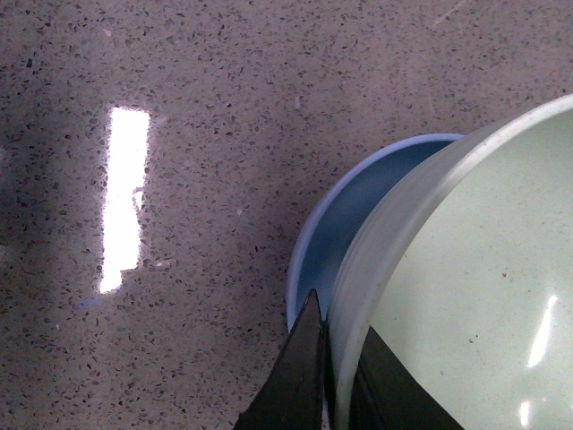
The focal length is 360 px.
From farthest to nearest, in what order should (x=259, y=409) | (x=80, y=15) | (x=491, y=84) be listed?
(x=491, y=84) → (x=80, y=15) → (x=259, y=409)

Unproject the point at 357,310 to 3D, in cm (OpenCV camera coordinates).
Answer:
(1.4, 1.8, 7.1)

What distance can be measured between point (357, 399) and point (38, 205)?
6.20 inches

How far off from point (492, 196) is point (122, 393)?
17.7cm

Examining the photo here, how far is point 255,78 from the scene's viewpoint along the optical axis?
17.7cm

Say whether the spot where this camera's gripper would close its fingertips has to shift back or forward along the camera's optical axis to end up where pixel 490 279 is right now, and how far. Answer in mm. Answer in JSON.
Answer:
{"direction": "forward", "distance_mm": 35}

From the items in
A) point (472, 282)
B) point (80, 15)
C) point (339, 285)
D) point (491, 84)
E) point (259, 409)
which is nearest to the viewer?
point (259, 409)

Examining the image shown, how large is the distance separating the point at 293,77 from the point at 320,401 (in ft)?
0.517

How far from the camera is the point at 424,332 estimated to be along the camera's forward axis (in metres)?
0.132

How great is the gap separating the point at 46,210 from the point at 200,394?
0.365 feet

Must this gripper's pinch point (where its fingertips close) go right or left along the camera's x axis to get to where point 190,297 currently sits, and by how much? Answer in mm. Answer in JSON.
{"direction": "left", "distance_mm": 54}

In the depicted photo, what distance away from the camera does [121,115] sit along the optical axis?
0.164m

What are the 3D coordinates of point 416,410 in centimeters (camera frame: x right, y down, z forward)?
(2.2, 3.3, 6.1)

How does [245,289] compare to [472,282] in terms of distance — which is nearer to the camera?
[472,282]

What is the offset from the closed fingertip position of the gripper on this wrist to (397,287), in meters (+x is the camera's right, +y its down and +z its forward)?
(0.031, 0.001, 0.025)

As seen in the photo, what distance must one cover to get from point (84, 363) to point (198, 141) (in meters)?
0.115

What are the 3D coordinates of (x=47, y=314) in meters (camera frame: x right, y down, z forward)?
(-0.107, 0.042, 0.157)

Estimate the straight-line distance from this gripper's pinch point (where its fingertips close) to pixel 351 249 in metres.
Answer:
0.018

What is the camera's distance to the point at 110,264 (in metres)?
0.163

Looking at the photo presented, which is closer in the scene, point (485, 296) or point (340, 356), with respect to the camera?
point (340, 356)

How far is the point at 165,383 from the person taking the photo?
168 millimetres

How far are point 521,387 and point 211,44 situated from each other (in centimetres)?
20.3

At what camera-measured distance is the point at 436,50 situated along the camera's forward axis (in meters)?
0.197

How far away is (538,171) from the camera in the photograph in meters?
0.120

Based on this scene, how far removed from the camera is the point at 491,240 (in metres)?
0.131

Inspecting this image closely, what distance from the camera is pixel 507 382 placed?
14.0 cm

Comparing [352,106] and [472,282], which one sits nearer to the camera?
[472,282]
